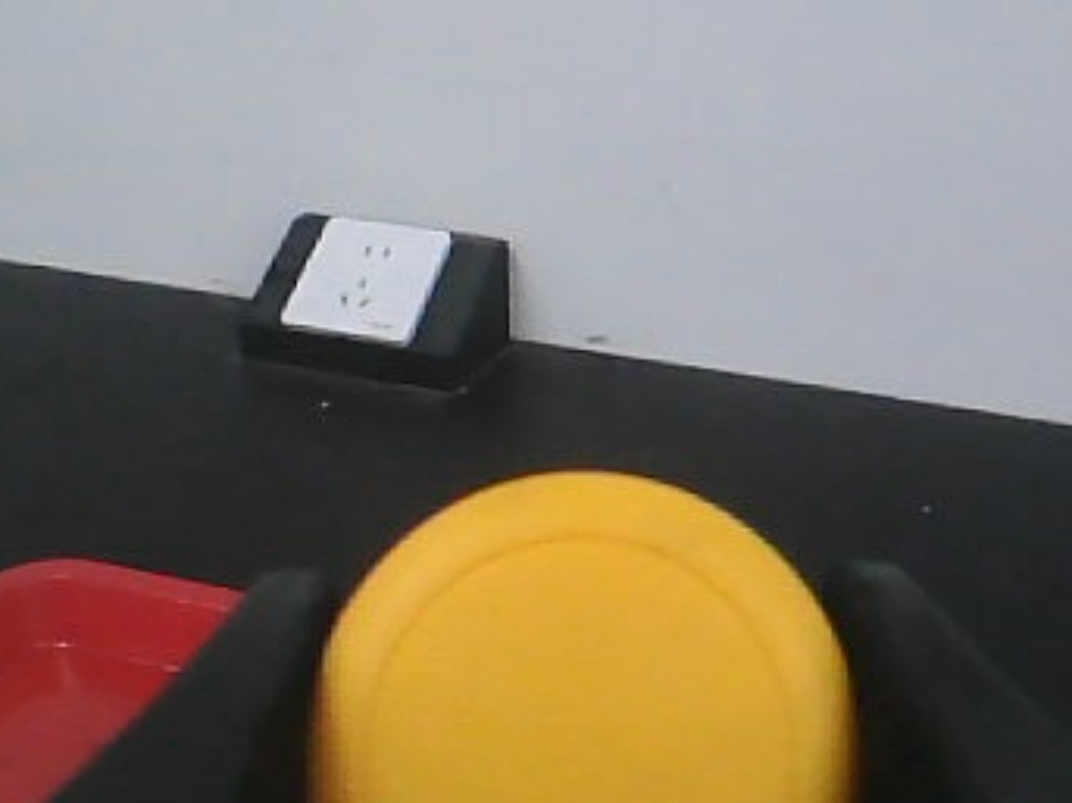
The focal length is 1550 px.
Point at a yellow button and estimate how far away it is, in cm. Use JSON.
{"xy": [589, 735], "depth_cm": 9.5}
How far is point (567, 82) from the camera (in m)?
0.922
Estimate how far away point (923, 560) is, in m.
0.753
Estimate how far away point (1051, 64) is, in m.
0.823
